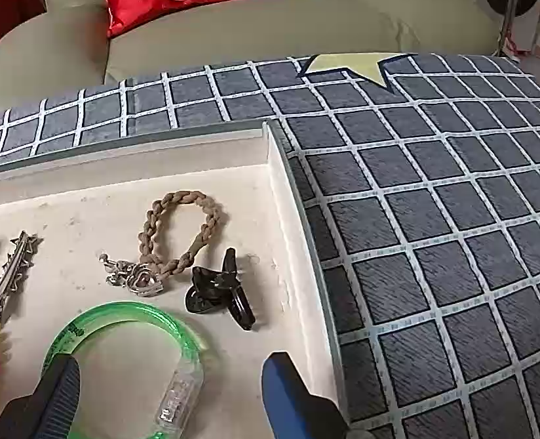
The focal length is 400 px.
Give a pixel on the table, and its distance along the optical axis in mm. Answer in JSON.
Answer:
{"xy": [475, 273], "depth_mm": 213}

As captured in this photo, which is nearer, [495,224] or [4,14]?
[495,224]

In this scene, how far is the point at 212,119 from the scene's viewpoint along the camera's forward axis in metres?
0.299

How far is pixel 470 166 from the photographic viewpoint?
27.1cm

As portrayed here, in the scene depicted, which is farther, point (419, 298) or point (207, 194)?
point (207, 194)

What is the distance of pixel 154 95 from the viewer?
0.324 metres

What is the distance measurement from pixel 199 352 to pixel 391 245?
0.400 ft

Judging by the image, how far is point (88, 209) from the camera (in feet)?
0.767

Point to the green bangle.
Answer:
[131, 378]

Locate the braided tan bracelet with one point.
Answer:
(183, 233)

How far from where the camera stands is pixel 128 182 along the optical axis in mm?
248

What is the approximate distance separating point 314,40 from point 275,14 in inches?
4.23

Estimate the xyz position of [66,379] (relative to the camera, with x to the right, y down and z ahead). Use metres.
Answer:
(-0.053, 0.043, 0.092)

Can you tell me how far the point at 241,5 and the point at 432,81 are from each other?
1.467ft

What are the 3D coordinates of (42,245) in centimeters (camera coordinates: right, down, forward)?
(-13.6, 1.4, 21.5)

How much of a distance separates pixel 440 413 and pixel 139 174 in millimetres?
220

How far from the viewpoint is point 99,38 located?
65.2 cm

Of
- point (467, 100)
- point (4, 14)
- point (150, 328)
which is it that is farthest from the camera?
point (4, 14)

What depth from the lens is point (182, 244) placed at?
0.713ft

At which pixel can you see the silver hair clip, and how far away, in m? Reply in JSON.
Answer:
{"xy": [10, 279], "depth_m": 0.191}

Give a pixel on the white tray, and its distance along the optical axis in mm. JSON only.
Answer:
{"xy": [301, 233], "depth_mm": 193}

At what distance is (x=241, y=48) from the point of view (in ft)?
1.857
